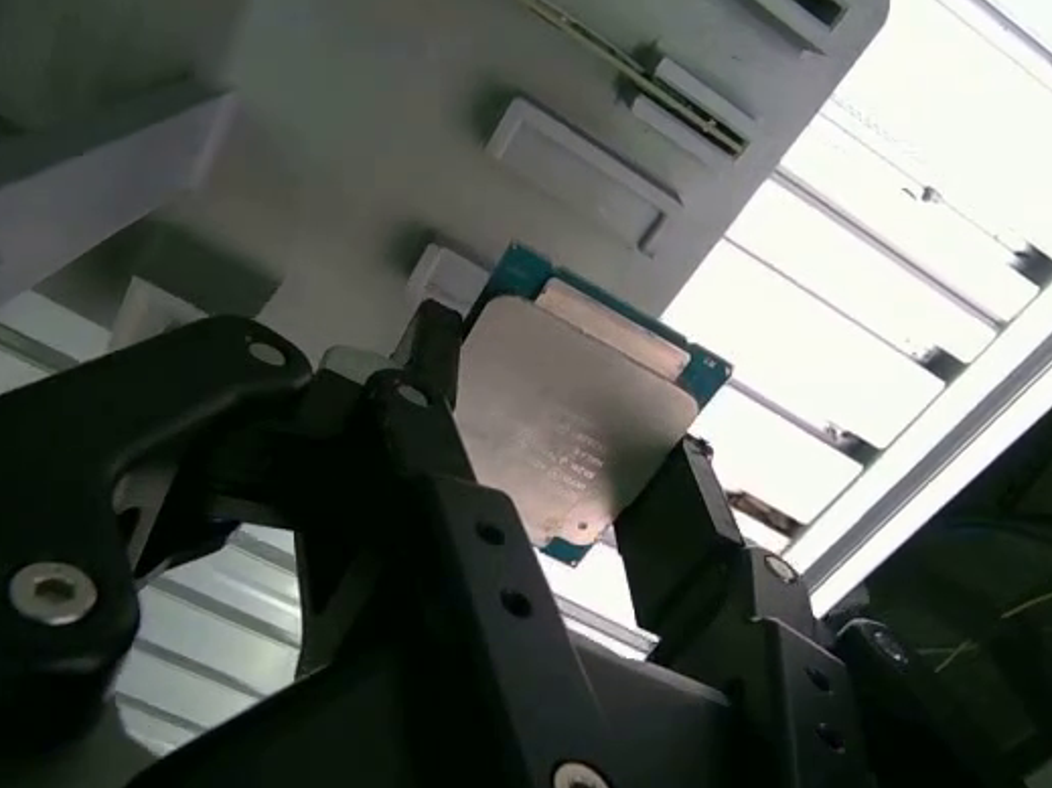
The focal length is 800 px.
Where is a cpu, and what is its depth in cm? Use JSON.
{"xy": [576, 428], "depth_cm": 14.1}
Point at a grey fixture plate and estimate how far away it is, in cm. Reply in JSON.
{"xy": [365, 104], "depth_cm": 22.7}
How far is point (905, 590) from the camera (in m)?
1.340
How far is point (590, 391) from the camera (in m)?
0.138
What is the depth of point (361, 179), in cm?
23.8
